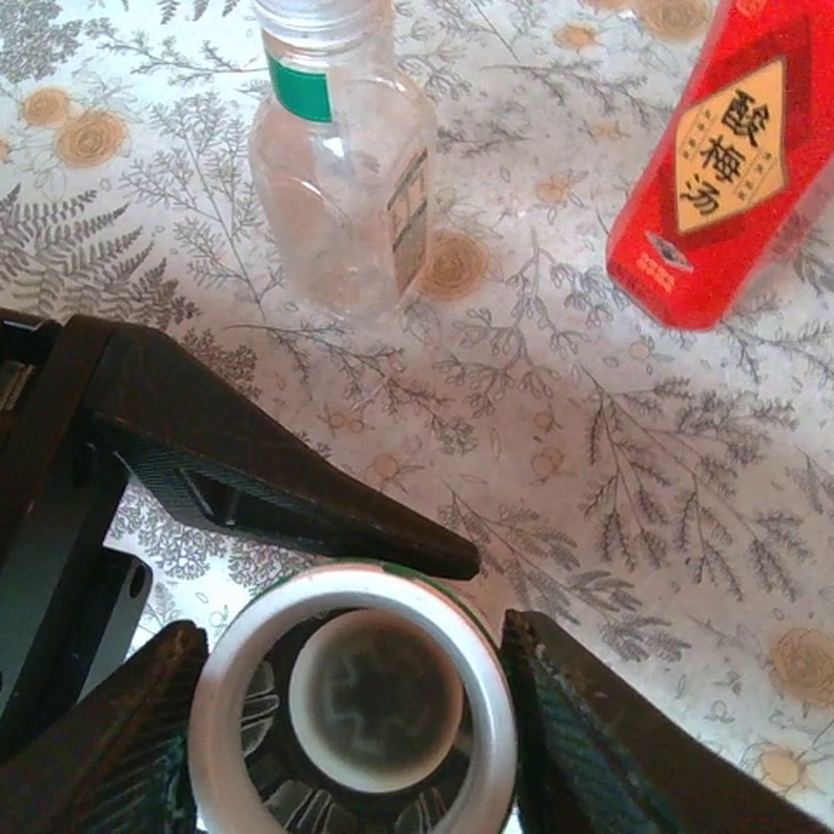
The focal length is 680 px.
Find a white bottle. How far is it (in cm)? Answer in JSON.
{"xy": [346, 129], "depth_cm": 21.6}
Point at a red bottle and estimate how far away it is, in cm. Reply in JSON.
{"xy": [789, 96], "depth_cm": 18.8}
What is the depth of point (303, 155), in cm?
22.8
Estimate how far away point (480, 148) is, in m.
0.35
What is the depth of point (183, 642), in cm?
8.4
